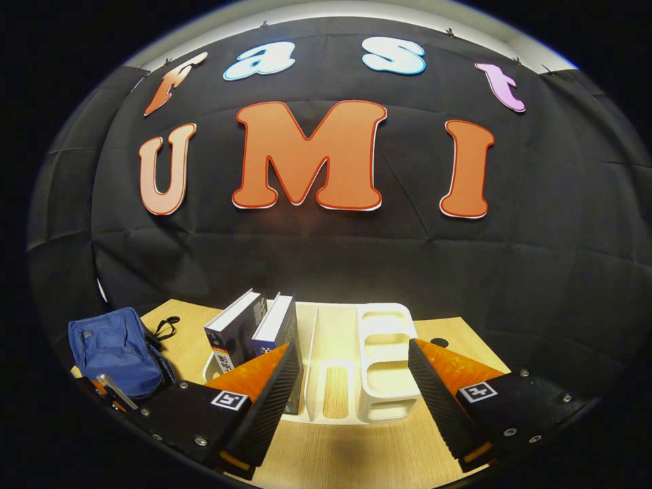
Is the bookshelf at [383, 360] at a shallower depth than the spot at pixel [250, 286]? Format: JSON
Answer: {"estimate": true}
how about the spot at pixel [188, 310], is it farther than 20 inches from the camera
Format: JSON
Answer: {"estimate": true}
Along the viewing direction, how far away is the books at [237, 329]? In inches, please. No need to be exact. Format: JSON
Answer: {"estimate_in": 11}
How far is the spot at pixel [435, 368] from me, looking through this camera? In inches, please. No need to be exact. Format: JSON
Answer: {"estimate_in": 4}
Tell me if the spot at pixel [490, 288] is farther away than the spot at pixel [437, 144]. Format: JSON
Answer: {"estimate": true}
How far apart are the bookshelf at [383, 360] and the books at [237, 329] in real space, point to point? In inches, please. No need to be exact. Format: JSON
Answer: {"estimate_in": 9}
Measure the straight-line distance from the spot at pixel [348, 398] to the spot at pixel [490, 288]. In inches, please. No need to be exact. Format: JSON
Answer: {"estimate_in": 23}
